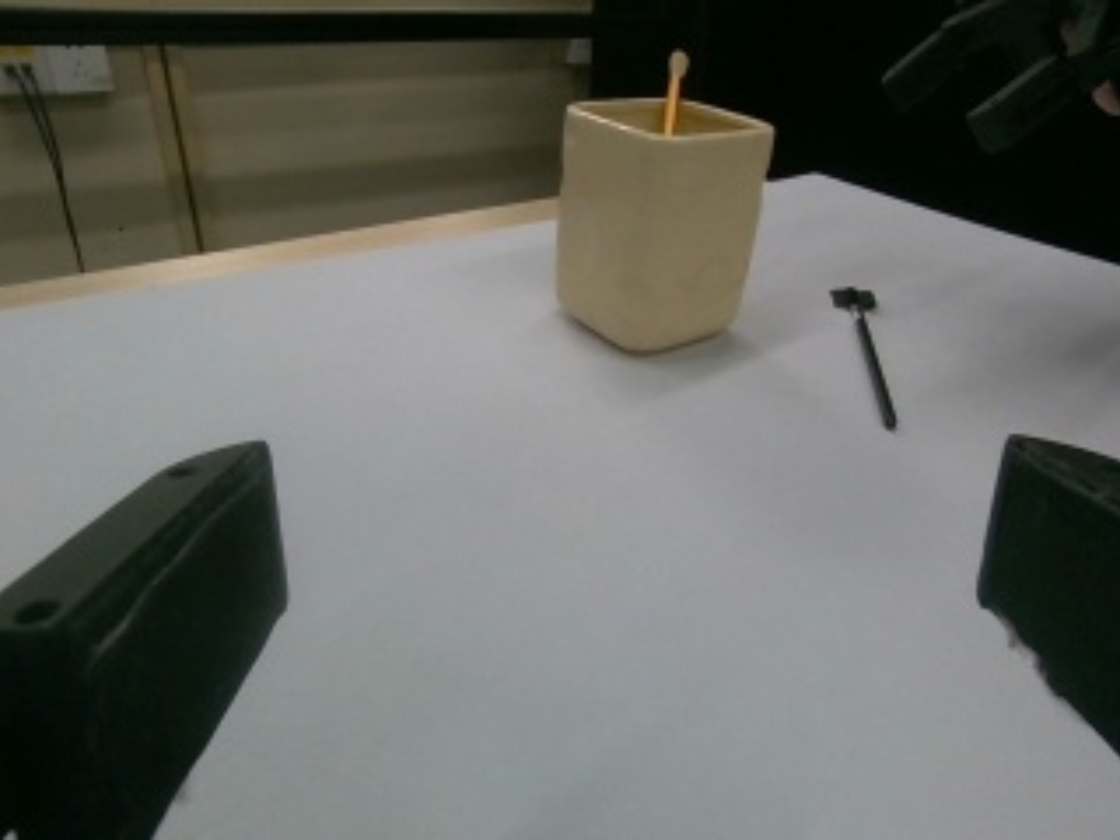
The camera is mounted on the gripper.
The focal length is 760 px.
Query: Which of the brush and the cup is at the greater distance from the camera?
Result: Between the brush and the cup, the more distant from the lens is the brush.
Query: I'm about to grab the cup. How wide is it?
Result: The cup is roughly 9.8 centimetres across.
Query: So how far is the cup @ x=663, y=218 from the brush @ x=869, y=351?
Result: The 3D distance between the cup and the brush comes to 14.5 centimetres.
